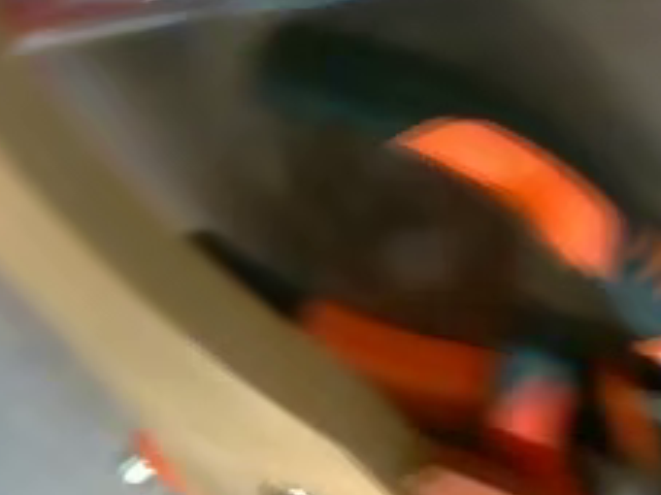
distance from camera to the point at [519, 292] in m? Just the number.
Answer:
0.170
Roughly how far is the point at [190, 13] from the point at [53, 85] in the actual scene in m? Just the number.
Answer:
0.029
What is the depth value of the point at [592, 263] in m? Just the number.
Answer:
0.148
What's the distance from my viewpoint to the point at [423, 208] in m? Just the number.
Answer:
0.168
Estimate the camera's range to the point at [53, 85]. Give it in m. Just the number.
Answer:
0.170
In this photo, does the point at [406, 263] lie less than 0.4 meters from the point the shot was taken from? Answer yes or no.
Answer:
yes
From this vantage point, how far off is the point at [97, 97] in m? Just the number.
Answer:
0.170
